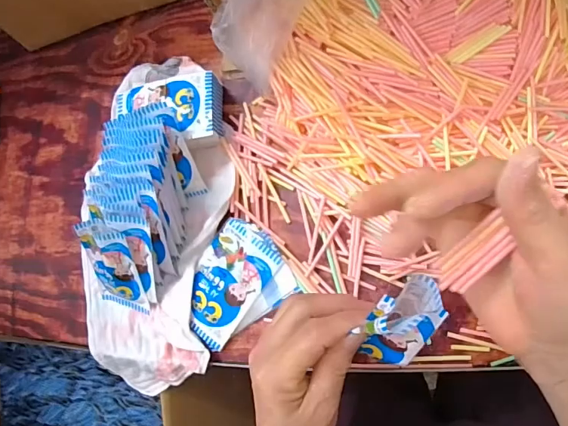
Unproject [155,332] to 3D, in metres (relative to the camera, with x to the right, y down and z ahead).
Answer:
(-0.131, 0.113, 0.442)

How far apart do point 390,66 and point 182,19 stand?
27.8 centimetres

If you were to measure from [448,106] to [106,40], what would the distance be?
1.407 ft

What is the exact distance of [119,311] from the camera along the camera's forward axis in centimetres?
45.8

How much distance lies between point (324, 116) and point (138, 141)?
0.551ft

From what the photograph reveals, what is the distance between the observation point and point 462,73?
385 millimetres

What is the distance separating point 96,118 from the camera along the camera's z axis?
52.4 cm

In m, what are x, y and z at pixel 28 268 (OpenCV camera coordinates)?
(-0.314, 0.058, 0.503)

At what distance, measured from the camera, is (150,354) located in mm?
435

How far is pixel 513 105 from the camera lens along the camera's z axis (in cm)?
37.4

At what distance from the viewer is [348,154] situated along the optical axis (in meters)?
0.407

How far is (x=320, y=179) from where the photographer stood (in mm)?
426

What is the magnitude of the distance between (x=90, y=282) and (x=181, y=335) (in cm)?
12.7

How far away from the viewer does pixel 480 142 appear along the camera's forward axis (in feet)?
1.245

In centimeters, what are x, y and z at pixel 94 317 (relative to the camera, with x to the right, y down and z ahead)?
(-20.6, 10.3, 46.1)

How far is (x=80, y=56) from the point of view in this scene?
0.553m
